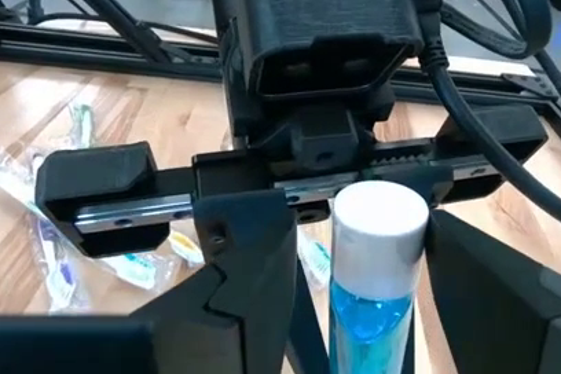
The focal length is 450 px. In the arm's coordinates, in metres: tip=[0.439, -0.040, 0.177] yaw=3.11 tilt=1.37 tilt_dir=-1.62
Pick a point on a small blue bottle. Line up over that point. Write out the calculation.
Small blue bottle: pixel (381, 211)
Going straight down, the gripper lands at: (362, 225)
Error right in the image ≈ 0.003 m
Error up in the image ≈ -0.003 m
Image right, in the arm's axes = (cos(yaw), sin(yaw)) = (cos(3.11), sin(3.11)) = (-1.000, 0.032)
Image up, in the arm's axes = (-sin(yaw), cos(yaw)) = (-0.032, -1.000)
Move = error right · image right + error up · image up = 0.003 · (-1.000, 0.032) + (-0.003) · (-0.032, -1.000) = (-0.003, 0.003) m
Goal = tip + move = (0.439, -0.040) + (-0.003, 0.003) = (0.436, -0.037) m
Length of the move = √((-0.003)² + 0.003²) = 0.004 m
Lined up already (within 0.02 m)? 0.004 < 0.02, so yes
